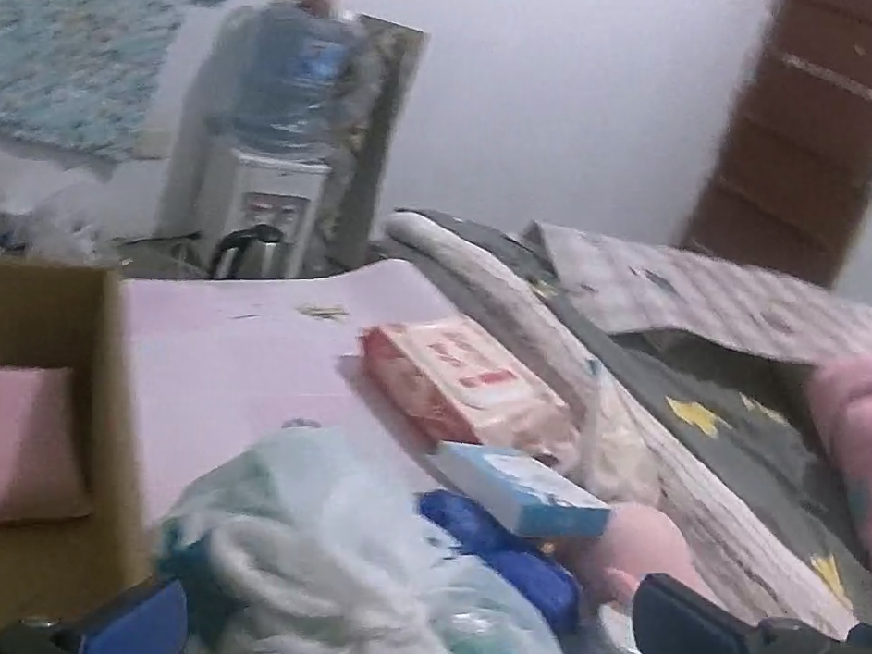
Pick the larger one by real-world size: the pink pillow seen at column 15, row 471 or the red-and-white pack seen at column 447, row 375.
The red-and-white pack.
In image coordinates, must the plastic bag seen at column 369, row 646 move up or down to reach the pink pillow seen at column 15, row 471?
Up.
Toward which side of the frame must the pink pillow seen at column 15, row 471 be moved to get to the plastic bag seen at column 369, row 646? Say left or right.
Right.
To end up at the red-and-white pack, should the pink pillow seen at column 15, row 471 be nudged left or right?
Right.
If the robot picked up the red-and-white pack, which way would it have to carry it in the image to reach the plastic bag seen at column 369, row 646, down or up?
Down.
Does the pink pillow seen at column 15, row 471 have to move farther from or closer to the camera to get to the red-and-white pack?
Farther.
